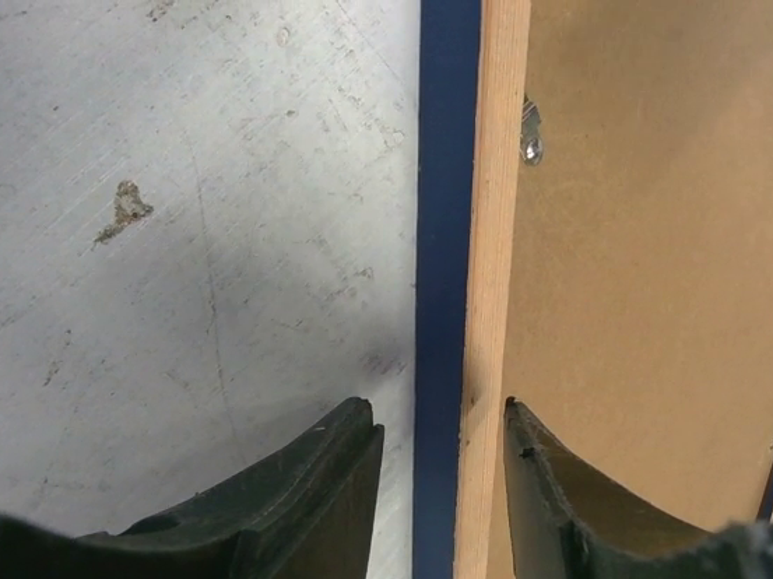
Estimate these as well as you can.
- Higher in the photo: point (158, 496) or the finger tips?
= the finger tips
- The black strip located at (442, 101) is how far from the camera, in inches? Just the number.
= 5.3
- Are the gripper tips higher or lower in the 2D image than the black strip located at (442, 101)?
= lower
